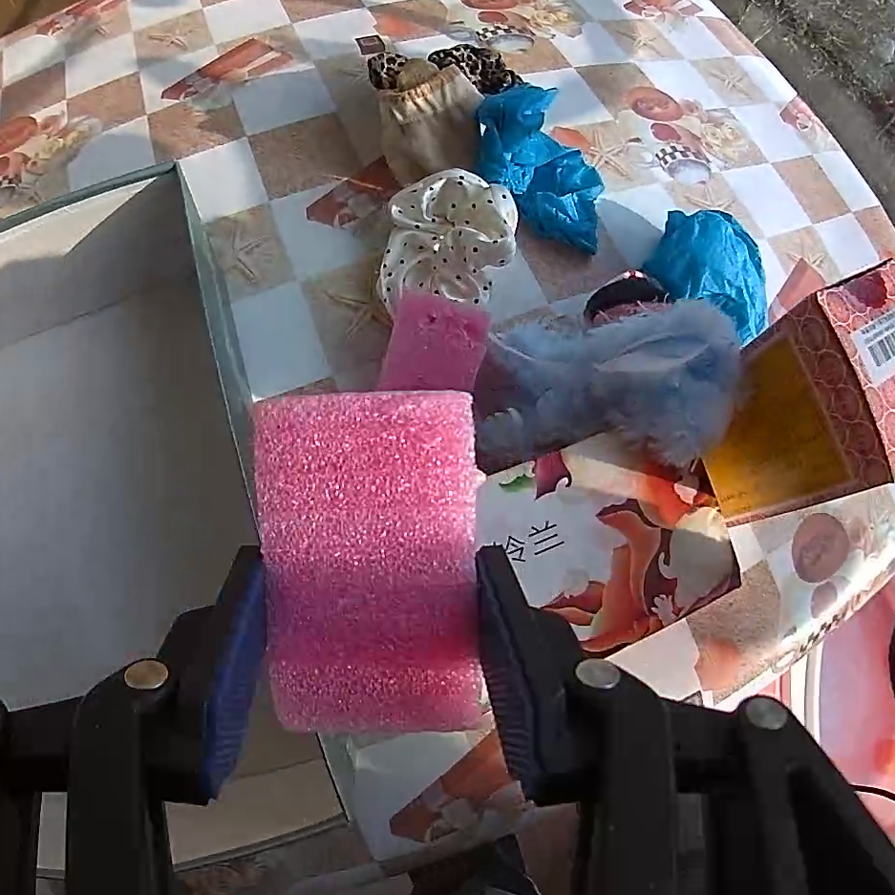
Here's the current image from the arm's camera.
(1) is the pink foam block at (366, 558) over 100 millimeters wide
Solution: no
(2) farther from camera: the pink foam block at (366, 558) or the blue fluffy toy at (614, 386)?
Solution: the blue fluffy toy
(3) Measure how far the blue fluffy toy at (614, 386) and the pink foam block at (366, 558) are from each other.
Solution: ~16.7 centimeters
